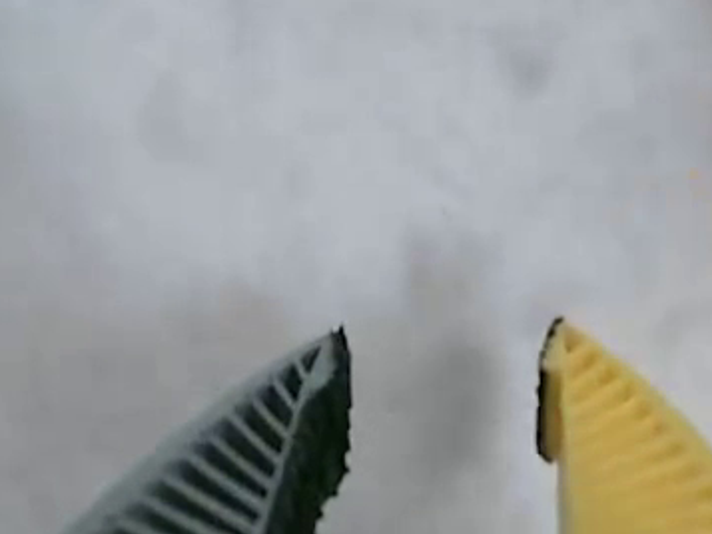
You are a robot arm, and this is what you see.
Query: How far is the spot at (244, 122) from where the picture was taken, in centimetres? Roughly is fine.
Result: 19 cm
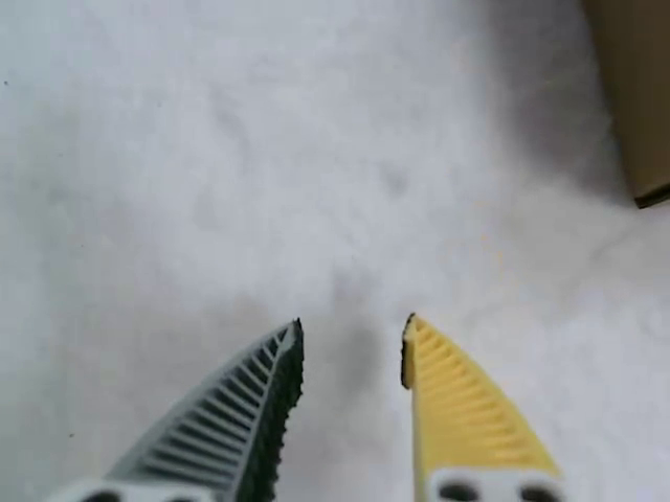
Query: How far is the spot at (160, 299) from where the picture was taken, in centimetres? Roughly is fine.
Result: 17 cm
